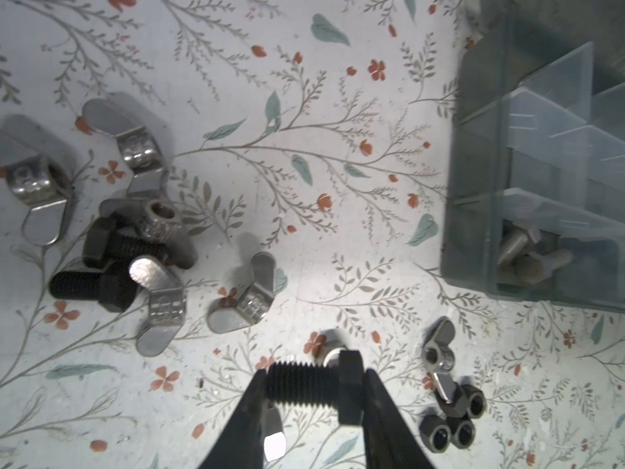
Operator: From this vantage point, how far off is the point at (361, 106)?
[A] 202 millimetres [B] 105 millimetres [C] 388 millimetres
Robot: [A]
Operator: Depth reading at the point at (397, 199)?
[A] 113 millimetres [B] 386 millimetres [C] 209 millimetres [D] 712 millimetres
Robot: [C]
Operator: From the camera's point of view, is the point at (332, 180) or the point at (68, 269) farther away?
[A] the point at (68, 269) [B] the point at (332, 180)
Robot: [B]
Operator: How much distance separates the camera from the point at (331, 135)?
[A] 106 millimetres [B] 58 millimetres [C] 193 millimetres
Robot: [C]
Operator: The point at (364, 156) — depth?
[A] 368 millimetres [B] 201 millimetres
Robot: [B]
